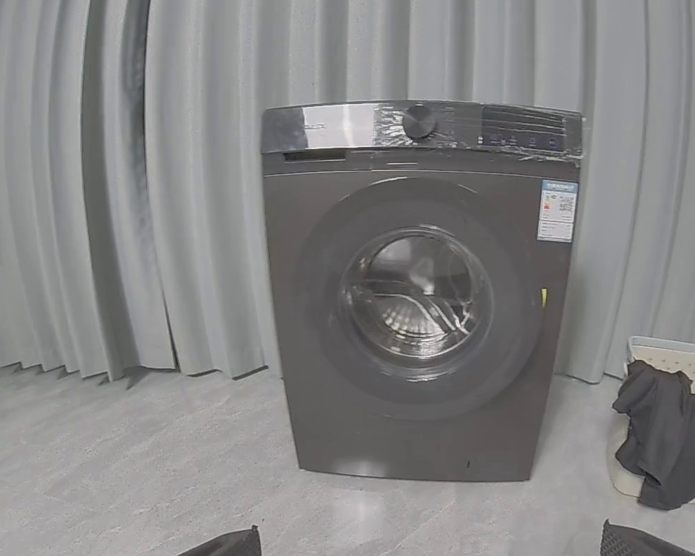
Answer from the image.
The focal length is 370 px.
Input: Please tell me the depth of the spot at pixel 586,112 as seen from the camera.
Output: It's 100.2 centimetres away.
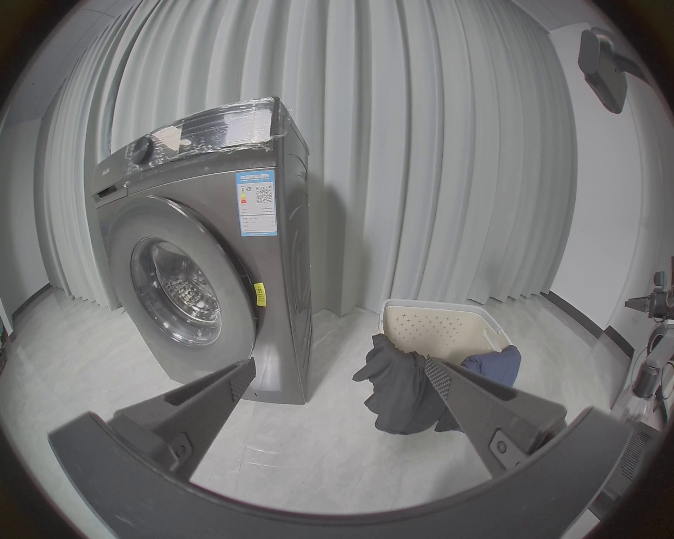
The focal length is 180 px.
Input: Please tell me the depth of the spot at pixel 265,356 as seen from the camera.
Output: It's 42.3 centimetres away.
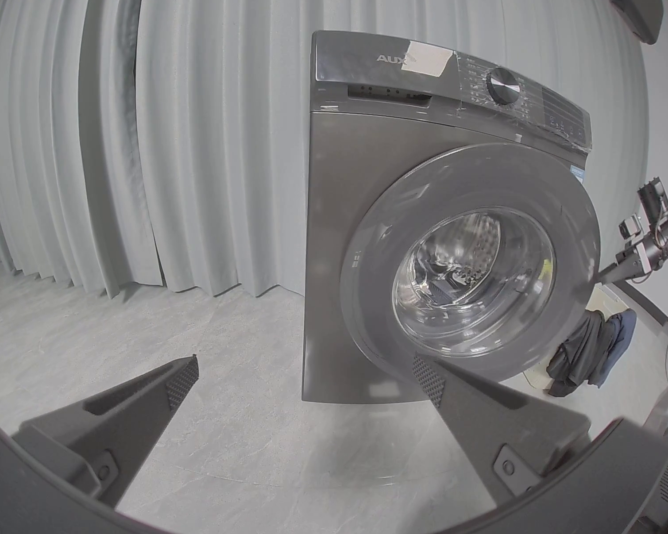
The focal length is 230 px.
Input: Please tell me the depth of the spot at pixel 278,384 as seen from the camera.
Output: It's 66.5 centimetres away.
